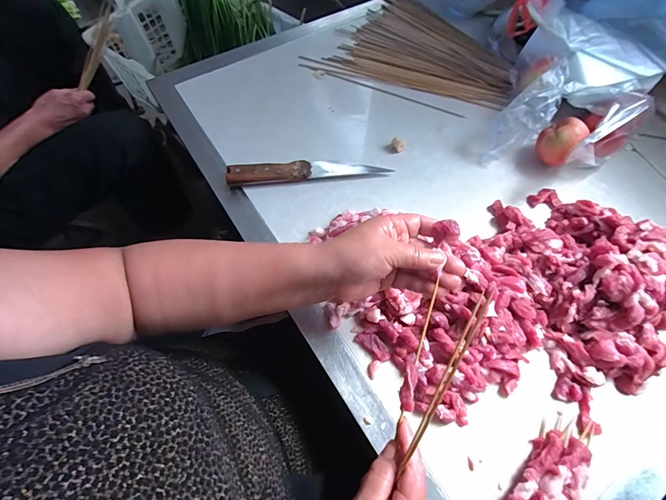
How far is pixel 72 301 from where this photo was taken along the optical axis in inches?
9.90

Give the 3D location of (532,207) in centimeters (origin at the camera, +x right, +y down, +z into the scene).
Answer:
(29.7, -6.3, 50.4)

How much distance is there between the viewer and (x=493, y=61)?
63.0cm

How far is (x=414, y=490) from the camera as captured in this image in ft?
0.891

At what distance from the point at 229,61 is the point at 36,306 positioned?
0.544 metres

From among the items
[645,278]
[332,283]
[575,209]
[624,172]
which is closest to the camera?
[332,283]

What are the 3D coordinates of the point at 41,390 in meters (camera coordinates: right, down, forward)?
(-0.174, 0.084, 0.202)

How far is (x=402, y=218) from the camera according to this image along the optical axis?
0.345m

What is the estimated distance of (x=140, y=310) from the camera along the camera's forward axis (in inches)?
12.35

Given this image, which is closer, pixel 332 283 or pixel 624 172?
pixel 332 283

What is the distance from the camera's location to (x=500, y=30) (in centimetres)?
64.2

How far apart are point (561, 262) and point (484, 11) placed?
588mm

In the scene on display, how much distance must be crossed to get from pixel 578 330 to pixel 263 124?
1.752 feet

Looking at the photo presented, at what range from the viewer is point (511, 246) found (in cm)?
43.6

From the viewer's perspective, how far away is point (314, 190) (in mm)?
501

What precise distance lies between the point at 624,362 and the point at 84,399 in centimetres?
51.1

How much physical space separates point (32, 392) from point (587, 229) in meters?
0.574

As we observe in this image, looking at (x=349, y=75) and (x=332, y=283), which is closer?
(x=332, y=283)

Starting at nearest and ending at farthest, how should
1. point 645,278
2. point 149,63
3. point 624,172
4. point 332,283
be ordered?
point 332,283, point 645,278, point 624,172, point 149,63

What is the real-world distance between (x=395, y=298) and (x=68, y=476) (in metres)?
0.315

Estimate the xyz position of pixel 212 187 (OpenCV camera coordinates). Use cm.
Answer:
(-17.9, -9.3, 50.3)

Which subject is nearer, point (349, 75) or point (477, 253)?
point (477, 253)

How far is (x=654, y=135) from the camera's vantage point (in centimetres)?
57.3
